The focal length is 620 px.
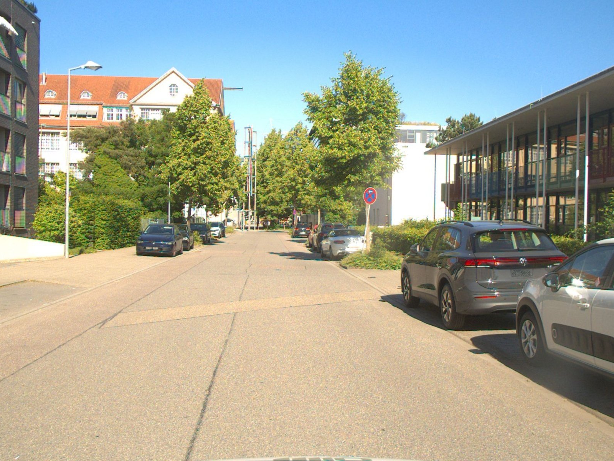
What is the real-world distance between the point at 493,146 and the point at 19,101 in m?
30.4

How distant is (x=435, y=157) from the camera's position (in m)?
48.8

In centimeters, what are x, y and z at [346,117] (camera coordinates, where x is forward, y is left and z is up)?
(2419, -153, 420)

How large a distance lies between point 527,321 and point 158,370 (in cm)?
430

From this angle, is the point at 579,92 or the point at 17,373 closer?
the point at 17,373

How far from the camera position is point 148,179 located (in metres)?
57.5

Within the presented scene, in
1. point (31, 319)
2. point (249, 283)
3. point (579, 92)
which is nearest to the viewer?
point (31, 319)

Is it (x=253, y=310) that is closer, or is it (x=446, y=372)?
(x=446, y=372)

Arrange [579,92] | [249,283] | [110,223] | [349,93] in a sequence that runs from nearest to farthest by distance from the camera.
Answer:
[249,283] < [349,93] < [579,92] < [110,223]

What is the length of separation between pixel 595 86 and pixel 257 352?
867 inches

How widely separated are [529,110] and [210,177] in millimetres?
19057

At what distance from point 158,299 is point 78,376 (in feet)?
22.3

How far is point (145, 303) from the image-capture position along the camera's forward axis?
12224 mm

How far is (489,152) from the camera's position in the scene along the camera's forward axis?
37448 mm

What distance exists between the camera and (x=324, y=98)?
24.2 m

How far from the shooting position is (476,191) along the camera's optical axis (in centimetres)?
4102

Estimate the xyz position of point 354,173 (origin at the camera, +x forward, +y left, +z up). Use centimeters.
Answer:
(2394, -181, 209)

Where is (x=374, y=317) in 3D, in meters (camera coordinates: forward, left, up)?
(10.93, -1.19, -1.45)

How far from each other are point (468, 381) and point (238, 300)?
721 cm

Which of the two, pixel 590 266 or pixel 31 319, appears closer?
pixel 590 266

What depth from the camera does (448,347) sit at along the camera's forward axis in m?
8.28

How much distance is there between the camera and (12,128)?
33774mm

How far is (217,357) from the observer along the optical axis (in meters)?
7.24
